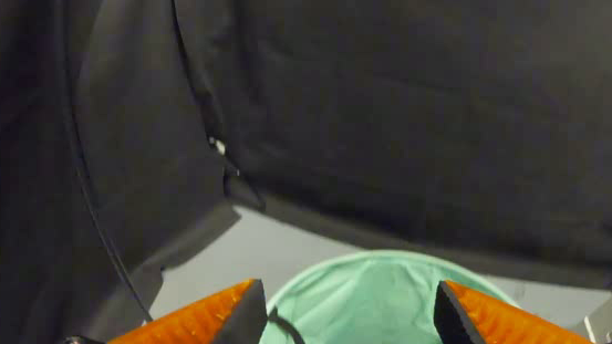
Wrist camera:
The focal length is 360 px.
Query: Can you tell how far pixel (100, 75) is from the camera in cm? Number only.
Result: 69
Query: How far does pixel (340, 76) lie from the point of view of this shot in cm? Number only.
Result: 85
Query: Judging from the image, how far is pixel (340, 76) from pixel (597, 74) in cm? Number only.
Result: 62
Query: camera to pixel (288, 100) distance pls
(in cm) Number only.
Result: 93
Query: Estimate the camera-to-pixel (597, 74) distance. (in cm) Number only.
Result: 54
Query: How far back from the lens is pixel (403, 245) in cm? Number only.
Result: 103
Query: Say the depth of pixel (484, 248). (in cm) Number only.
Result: 89
